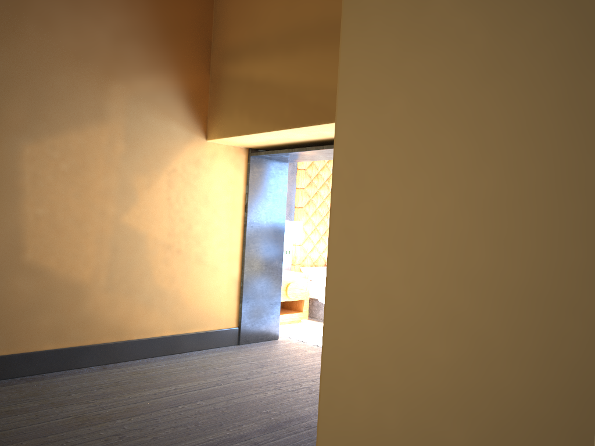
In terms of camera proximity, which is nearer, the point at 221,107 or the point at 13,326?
the point at 13,326

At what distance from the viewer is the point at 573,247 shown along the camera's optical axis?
1.84 ft

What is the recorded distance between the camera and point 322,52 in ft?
13.7

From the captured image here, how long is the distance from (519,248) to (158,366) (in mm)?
4586

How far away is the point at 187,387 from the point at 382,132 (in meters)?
3.87

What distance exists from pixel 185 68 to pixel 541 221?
16.5 feet

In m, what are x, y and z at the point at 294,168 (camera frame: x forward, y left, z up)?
(7.81, 0.05, 0.99)

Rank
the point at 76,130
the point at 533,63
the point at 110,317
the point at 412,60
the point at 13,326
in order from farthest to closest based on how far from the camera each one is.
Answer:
the point at 110,317 → the point at 76,130 → the point at 13,326 → the point at 412,60 → the point at 533,63

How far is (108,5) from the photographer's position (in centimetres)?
457

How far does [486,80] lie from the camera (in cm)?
64

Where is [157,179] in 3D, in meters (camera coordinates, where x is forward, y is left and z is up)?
(4.99, 1.36, 0.52)

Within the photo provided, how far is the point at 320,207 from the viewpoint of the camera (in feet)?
26.9

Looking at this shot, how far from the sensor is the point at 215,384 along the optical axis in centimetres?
432

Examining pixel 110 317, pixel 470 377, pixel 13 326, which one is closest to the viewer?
pixel 470 377

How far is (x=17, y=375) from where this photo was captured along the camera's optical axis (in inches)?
165

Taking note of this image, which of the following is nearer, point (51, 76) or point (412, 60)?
point (412, 60)

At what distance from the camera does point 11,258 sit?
4.14 m

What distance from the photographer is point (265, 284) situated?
5.96 m

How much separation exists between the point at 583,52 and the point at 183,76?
4.98 meters

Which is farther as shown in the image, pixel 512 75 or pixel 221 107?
pixel 221 107

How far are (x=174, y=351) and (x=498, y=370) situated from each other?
492 cm

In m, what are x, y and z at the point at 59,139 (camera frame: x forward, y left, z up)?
(4.35, 2.01, 0.80)

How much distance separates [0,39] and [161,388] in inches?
119
